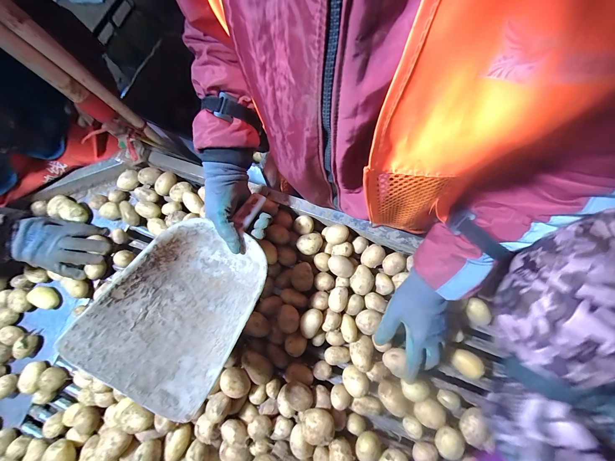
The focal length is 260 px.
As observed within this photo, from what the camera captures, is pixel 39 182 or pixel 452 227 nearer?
pixel 452 227

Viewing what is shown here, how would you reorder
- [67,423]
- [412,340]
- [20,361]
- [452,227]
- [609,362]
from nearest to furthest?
[609,362] < [452,227] < [412,340] < [67,423] < [20,361]

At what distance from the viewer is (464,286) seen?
1.151 ft

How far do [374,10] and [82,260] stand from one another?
2.132 ft

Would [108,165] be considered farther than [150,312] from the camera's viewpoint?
Yes

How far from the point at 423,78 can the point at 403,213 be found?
0.215 meters

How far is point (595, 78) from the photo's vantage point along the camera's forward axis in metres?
0.130

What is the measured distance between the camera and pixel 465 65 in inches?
5.94

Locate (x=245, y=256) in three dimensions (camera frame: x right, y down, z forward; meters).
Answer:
(-0.100, 0.042, 0.428)

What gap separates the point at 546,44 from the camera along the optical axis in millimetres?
128

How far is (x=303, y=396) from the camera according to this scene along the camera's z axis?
437 mm

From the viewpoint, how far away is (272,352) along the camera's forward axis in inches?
19.07

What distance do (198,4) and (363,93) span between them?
0.747 feet

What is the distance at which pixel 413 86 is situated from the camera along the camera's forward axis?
6.56 inches

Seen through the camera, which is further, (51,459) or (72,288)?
(72,288)

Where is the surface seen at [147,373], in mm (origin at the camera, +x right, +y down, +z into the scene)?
(-195, 175, 321)

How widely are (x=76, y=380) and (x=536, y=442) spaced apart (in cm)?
70.4

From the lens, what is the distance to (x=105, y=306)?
0.347 meters

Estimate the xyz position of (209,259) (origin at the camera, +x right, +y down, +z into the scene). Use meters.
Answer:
(-0.165, 0.049, 0.445)

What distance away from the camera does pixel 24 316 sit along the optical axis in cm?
55.7

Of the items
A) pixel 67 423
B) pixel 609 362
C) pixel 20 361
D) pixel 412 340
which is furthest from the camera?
pixel 20 361

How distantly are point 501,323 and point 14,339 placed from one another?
844mm

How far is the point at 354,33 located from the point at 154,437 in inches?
23.76
